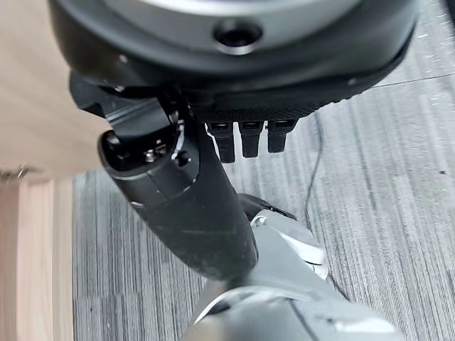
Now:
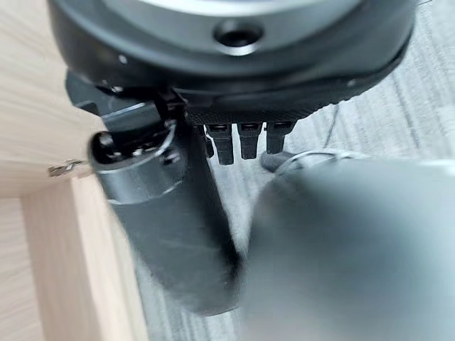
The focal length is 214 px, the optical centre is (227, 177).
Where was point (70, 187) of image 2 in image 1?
[16, 196]
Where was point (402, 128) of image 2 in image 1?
[362, 187]
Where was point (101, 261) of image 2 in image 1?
[34, 287]
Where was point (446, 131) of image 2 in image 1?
[399, 196]
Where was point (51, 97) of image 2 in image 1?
[16, 102]
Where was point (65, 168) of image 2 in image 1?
[16, 174]
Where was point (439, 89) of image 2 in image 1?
[397, 158]
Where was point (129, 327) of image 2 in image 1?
out of view
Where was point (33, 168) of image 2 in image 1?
out of view
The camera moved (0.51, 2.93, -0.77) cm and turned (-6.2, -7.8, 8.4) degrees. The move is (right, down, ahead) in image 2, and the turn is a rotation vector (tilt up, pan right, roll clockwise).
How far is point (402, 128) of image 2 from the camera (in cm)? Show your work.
Same point in image 1: (362, 187)
Lens distortion: small
With the camera's turn undone = (362, 187) rotated by (6.2, 7.8, -8.4) degrees = (406, 139)
Disparity in y = 139 - 128 = 11 px
Pixels from centre = 139 - 177 = -38 px
Depth = (focal length * move down - pixels from centre * move ahead) / disparity = (214 * 2.93 - (-38) * (-0.77)) / 11 = (627.02 - 29.26) / 11 = 597.76 / 11 = 54.3 cm
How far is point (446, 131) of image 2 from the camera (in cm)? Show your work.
Same point in image 1: (399, 196)
Lens distortion: small
With the camera's turn undone = (399, 196) rotated by (6.2, 7.8, -8.4) degrees = (453, 143)
Disparity in y = 143 - 131 = 12 px
Pixels from centre = 143 - 177 = -34 px
Depth = (focal length * move down - pixels from centre * move ahead) / disparity = (214 * 2.93 - (-34) * (-0.77)) / 12 = (627.02 - 26.18) / 12 = 600.84 / 12 = 50.1 cm
